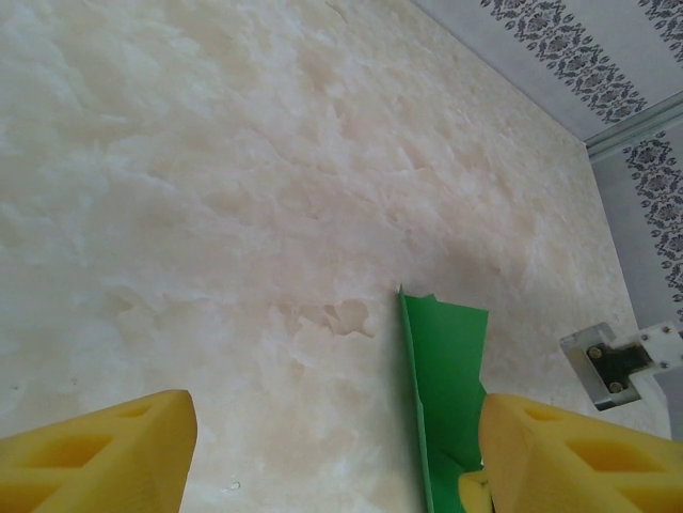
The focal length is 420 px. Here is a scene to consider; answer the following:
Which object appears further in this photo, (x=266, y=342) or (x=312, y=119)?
(x=312, y=119)

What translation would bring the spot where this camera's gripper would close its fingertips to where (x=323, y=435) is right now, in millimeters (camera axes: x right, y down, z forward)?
(-7, 73, 162)

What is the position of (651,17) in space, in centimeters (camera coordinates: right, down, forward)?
(45.9, -35.0, 60.2)

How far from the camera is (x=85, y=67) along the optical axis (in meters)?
0.24

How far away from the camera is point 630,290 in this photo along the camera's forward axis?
70.1 centimetres

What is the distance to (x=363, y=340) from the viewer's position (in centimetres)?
29.9

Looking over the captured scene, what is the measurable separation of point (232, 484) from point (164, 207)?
154 millimetres

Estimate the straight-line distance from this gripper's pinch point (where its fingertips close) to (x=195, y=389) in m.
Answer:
0.15

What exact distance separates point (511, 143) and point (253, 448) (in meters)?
0.52

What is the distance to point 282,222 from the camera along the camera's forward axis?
28.8 centimetres

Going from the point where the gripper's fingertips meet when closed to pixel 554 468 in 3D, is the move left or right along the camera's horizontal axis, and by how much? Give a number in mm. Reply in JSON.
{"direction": "right", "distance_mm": 33}

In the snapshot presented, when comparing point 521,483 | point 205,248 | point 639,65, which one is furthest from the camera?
point 639,65

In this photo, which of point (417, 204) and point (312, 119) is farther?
point (417, 204)

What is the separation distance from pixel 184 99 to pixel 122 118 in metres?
0.04

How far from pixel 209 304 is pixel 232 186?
0.264 feet

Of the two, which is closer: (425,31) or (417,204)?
(417,204)

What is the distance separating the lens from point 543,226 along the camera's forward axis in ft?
1.82

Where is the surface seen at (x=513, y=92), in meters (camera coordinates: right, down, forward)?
(0.278, -0.259, 0.645)

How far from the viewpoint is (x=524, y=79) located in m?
0.68

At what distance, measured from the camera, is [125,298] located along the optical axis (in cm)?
21.2

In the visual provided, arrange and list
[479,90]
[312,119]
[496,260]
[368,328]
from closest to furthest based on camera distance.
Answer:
[368,328] → [312,119] → [496,260] → [479,90]

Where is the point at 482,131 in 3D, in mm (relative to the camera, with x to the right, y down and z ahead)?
(188, -162, 530)

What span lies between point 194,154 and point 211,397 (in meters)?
0.15

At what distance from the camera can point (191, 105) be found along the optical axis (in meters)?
0.27

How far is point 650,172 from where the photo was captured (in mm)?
764

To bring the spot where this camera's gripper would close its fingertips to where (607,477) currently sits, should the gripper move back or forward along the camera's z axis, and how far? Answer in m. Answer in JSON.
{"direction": "back", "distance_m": 0.035}

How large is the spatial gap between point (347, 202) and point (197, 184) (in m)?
0.12
